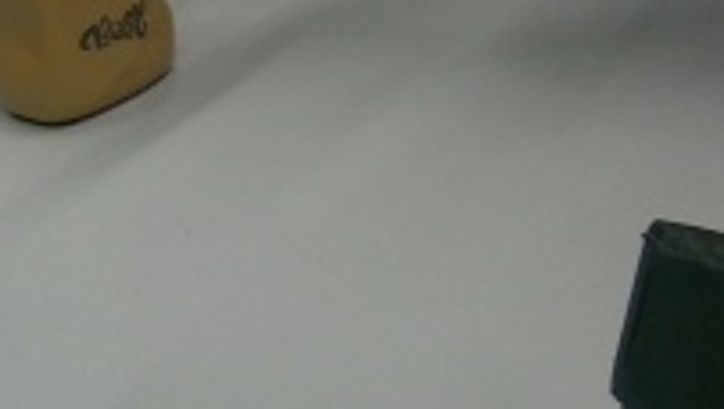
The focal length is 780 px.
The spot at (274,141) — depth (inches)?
11.7
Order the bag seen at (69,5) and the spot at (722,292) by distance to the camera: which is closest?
spot at (722,292)
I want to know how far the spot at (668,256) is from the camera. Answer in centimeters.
9.0
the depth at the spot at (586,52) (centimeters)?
35.6
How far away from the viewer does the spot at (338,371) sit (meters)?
0.202
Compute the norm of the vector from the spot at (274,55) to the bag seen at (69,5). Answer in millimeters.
101
